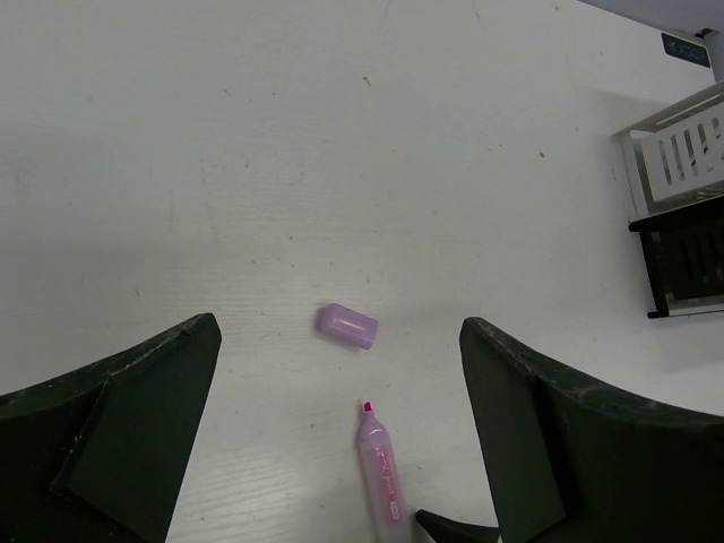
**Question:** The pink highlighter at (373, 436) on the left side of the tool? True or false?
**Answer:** False

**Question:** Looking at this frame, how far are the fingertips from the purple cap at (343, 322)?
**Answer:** The fingertips are 17.3 centimetres from the purple cap at (343, 322).

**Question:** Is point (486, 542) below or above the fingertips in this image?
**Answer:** Point (486, 542) appears below the fingertips in the image.

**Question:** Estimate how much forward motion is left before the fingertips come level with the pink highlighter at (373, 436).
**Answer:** The pink highlighter at (373, 436) is 3.2 centimetres ahead.

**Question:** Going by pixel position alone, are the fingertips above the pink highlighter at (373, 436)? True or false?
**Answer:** True.

